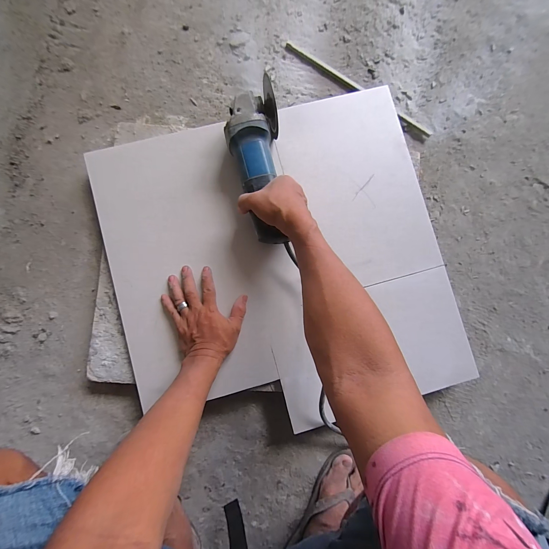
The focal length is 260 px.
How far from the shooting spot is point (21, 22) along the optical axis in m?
0.475

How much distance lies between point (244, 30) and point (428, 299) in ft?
2.150

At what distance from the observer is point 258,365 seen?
0.475 metres

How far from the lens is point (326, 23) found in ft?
1.818

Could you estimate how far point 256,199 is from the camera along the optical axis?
401mm

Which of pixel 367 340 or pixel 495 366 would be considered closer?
pixel 367 340

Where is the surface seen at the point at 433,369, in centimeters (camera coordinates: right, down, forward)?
(28.6, 17.1, 47.4)

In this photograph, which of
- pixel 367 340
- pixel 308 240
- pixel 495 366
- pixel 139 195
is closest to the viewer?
pixel 367 340

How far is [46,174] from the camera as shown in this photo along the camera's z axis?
0.513 m

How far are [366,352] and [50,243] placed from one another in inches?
23.31

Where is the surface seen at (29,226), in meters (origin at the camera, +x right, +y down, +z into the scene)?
(-0.469, -0.092, 0.506)

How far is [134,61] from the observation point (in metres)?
0.532

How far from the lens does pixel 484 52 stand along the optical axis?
0.563 metres

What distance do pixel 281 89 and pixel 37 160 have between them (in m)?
0.505

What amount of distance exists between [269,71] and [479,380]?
2.494 feet

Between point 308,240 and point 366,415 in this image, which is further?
point 308,240

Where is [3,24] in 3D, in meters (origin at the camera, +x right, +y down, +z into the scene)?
(-0.463, -0.427, 0.450)

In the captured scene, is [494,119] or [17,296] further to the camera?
[494,119]

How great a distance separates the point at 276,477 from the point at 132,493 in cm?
35.0

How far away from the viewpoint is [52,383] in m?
0.495

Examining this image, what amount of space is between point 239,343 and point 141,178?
1.155 ft

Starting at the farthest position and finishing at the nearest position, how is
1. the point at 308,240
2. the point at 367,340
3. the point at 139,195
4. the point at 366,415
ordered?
the point at 139,195, the point at 308,240, the point at 367,340, the point at 366,415

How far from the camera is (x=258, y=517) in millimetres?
499
